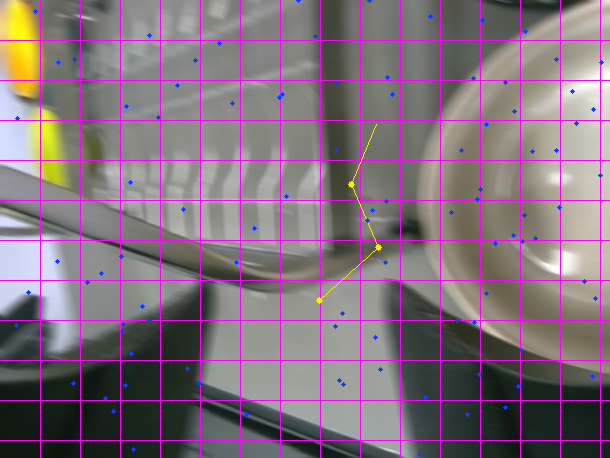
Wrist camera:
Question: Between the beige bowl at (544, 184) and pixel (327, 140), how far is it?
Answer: ~0.118 m.

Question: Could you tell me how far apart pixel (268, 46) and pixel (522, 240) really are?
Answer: ~0.233 m.

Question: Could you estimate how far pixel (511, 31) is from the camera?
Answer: ~0.200 m.

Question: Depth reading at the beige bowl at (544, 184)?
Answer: ~0.200 m.

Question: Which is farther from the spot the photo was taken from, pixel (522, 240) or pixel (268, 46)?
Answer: Pixel (268, 46).

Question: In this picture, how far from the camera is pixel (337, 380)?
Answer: ~0.317 m.

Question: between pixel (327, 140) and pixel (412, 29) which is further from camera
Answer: Pixel (412, 29).

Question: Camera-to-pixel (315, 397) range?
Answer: ~0.337 m.

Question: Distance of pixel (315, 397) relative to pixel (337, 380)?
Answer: ~0.036 m.

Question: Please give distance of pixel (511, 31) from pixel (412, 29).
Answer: ~0.057 m.

